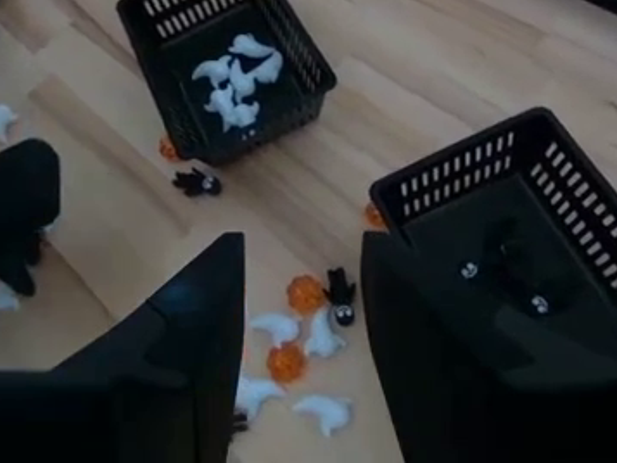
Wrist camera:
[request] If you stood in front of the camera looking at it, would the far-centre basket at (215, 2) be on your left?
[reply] no
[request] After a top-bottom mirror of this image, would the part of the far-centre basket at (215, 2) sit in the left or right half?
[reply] left
